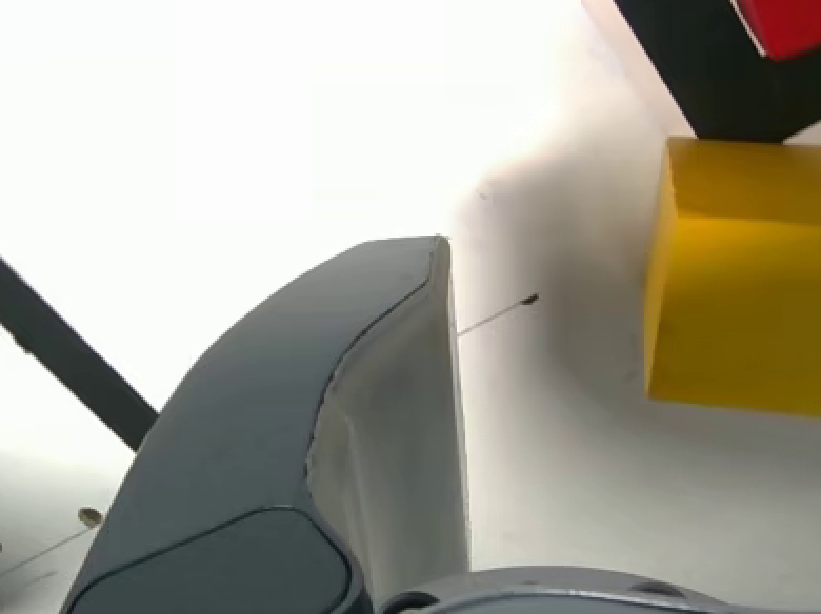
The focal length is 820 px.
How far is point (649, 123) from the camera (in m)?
0.172
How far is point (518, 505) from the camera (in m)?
0.236
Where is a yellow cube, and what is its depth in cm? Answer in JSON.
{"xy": [786, 247], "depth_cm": 13.8}
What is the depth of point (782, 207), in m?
0.142
